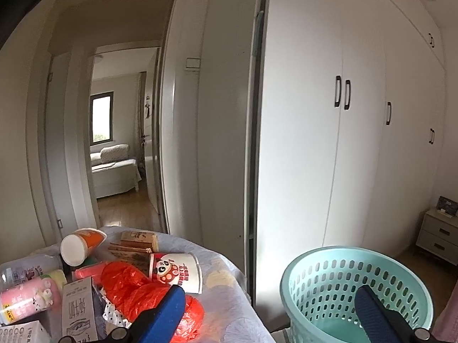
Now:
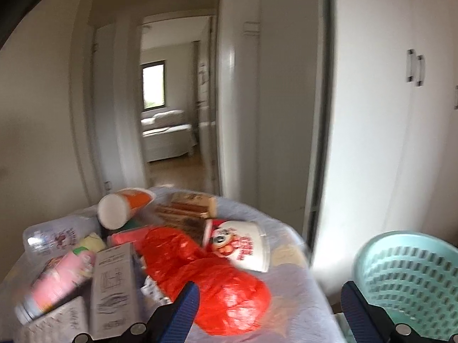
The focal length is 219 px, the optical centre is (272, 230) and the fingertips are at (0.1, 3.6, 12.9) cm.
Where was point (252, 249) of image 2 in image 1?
[188, 276]
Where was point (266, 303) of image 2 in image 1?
[201, 316]
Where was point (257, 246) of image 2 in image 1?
[193, 273]
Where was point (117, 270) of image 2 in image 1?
[81, 300]
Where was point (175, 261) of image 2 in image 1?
[128, 288]
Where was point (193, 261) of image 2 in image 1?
[141, 286]
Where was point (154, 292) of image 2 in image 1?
[113, 317]
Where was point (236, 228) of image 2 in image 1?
[174, 259]
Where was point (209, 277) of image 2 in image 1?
[153, 297]
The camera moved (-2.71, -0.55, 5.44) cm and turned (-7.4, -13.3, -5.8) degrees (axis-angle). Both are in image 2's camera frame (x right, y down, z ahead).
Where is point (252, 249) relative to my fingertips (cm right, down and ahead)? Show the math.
Match in image 1: (188, 276)
Lens distortion: too large to triangulate
Depth ≈ 24.3 cm
Right of the camera = (x − centre x) × depth / focal length = (252 − 272) × 24.3 / 219 = -2.2 cm
Down from the camera = (y − centre y) × depth / focal length = (249 − 230) × 24.3 / 219 = 2.1 cm
Offset = (right, down, depth) − fingertips = (-2.2, 2.1, 24.3) − (0.1, 3.6, 12.9) = (-2.3, -1.5, 11.4) cm
Between the fingers? no
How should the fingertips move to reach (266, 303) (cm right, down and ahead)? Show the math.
Match in image 1: (201, 316)
Lens distortion: too large to triangulate
Depth ≈ 17.2 cm
Right of the camera ≈ -0.5 cm
Down from the camera ≈ 6.0 cm
Offset = (right, down, depth) − fingertips = (-0.5, 6.0, 17.2) − (0.1, 3.6, 12.9) = (-0.6, 2.4, 4.3) cm
Between the fingers? no
